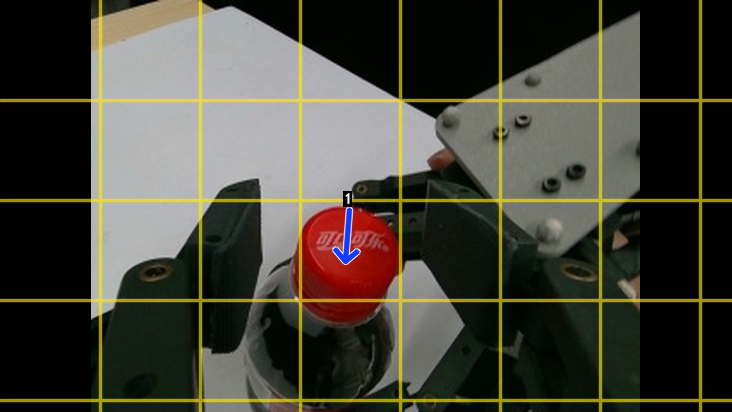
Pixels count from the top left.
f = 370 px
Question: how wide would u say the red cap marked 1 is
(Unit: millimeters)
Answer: About 28 millimetres across.

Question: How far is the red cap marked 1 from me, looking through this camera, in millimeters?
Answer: 102 millimetres.

